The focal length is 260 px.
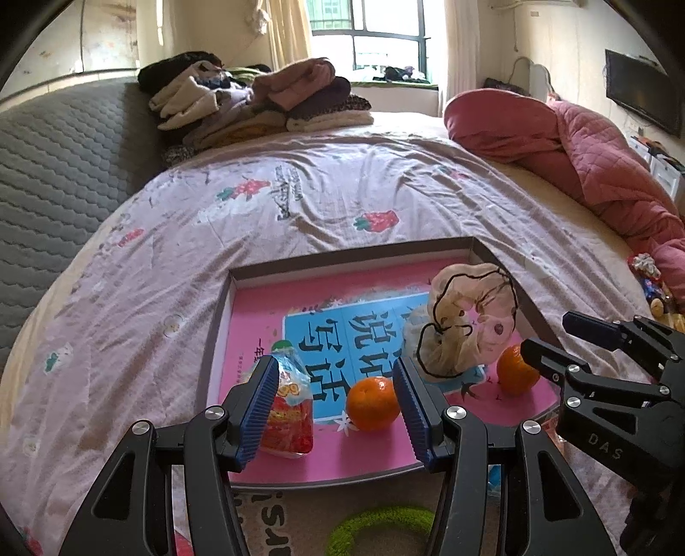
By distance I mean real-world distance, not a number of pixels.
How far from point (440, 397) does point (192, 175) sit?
795 millimetres

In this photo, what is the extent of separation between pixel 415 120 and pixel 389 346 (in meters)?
1.288

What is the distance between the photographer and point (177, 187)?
56.5cm

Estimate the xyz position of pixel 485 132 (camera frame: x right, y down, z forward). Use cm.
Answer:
(43.7, -48.0, 58.9)

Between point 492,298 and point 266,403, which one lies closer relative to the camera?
point 266,403

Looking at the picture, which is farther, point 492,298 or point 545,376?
point 492,298

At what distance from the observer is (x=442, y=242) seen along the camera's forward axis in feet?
0.975

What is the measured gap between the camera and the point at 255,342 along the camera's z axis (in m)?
0.241

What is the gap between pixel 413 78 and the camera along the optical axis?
2.095 metres

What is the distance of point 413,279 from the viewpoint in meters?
0.286

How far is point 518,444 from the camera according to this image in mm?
58

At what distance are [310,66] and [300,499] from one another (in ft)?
4.157

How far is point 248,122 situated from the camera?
933mm

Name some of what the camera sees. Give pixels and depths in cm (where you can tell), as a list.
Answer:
- green ring (380, 528)
- shallow box tray (215, 324): 22.8 cm
- cream cloth pouch (466, 324): 19.2 cm
- snack packet (289, 410): 14.9 cm
- bed (299, 200): 43.6 cm

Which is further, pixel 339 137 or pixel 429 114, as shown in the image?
pixel 429 114

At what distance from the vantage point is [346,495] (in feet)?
0.463

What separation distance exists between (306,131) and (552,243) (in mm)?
974

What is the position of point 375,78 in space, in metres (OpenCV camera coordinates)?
(0.395, -2.304, 2.125)
